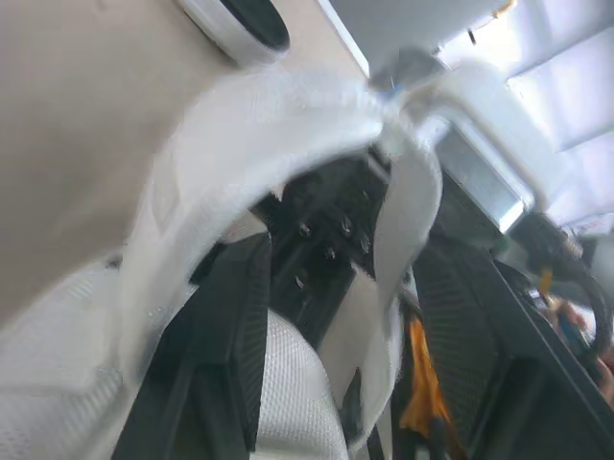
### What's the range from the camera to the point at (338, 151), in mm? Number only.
68

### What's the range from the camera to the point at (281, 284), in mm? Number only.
133

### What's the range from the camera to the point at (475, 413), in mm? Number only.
62

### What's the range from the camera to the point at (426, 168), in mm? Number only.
76

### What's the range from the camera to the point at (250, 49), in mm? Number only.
266

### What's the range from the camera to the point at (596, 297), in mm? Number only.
131

